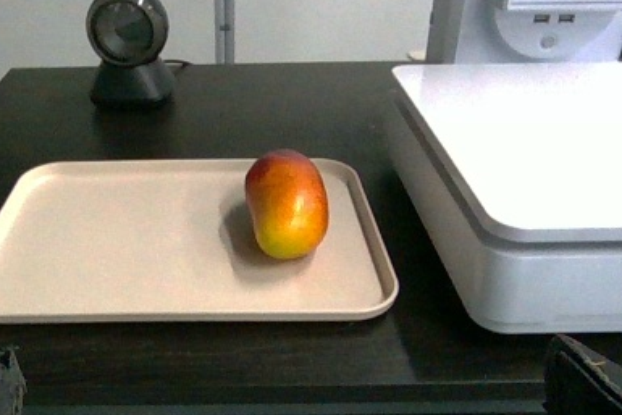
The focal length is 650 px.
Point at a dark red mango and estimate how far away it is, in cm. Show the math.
Location: (285, 202)
Endpoints: (250, 213), (327, 195)
Apparent size = √((327 − 250)² + (213 − 195)²) = 79 px
True size ≈ 5.7 cm
Depth = focal length × true size ÷ apparent size = 650 × 5.7 ÷ 79 = 46.9 cm
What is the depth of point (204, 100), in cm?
76.6
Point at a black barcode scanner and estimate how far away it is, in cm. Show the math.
Location: (128, 49)
Endpoints: (94, 49), (165, 44)
Apparent size = √((165 − 94)² + (49 − 44)²) = 71 px
True size ≈ 8.0 cm
Depth = focal length × true size ÷ apparent size = 650 × 8.0 ÷ 71 = 73.2 cm
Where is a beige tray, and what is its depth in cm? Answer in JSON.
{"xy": [110, 249], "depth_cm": 49.9}
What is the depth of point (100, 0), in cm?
71.3
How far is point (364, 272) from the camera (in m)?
0.465
